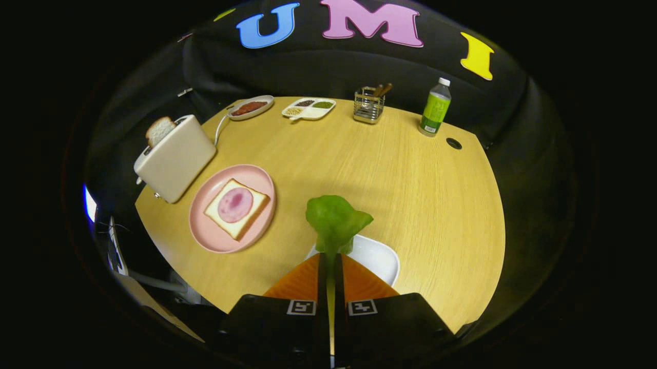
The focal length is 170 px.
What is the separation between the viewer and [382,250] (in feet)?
0.782

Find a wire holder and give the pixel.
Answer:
[368, 104]

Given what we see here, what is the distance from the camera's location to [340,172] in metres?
0.348

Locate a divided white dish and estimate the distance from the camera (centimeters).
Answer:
[308,108], 48.6 centimeters

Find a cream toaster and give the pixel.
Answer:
(176, 156)

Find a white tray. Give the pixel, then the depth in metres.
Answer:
(382, 258), 0.231 metres

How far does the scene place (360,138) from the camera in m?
0.412

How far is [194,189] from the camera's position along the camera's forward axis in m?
0.335

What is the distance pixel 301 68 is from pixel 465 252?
0.834 metres

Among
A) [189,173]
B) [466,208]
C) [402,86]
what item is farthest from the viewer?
[402,86]

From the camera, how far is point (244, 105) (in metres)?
0.549

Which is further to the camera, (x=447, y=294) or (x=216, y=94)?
(x=216, y=94)

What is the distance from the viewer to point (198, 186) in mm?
339

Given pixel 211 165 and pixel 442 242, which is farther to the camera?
pixel 211 165

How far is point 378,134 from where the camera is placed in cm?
42.0

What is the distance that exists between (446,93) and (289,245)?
21.58 inches

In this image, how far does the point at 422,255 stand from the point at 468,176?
10.74 inches

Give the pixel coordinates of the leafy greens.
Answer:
[336,220]

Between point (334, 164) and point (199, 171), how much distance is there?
36.8 cm

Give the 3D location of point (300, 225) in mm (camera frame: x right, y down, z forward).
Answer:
(-56, 68, 283)

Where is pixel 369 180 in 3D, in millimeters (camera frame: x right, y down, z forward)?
(73, -26, 333)

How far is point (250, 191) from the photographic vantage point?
0.291 meters

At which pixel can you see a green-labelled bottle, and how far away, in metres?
(436,107), 0.336 metres
